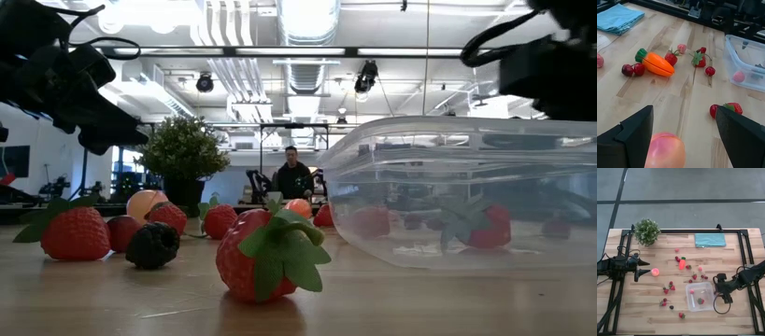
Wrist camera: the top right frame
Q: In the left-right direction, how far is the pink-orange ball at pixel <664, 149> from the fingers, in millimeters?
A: 19 mm left
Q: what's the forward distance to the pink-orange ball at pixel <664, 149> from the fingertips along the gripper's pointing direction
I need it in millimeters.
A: 52 mm
